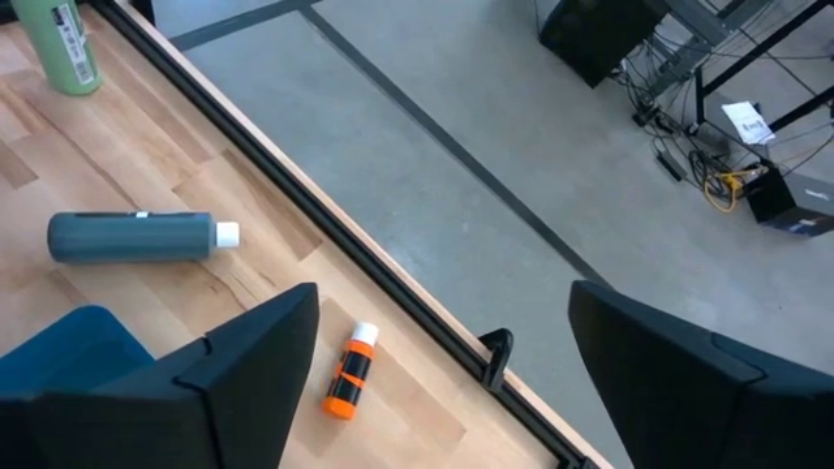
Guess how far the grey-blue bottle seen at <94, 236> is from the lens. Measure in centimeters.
Depth: 39.5 cm.
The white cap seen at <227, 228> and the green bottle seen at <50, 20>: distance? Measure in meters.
Straight line: 0.261 m.
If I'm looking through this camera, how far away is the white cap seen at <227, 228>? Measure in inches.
I'd say 17.8 in.
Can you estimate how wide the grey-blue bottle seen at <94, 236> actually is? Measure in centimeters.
Probably around 4.8 cm.
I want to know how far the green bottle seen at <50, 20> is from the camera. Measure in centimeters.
Roughly 41.3 cm from the viewpoint.
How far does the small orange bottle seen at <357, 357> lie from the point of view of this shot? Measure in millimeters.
Roughly 450 mm from the viewpoint.
